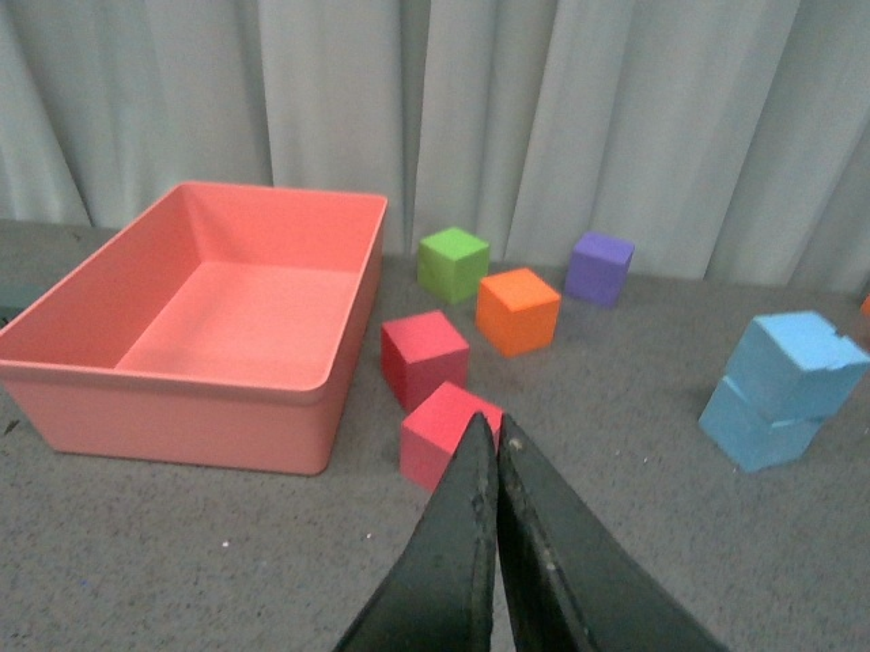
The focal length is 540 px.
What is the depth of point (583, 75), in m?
0.56
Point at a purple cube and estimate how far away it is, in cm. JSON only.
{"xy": [600, 257], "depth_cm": 61.7}
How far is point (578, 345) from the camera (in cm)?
57.9
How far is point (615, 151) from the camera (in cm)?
63.9
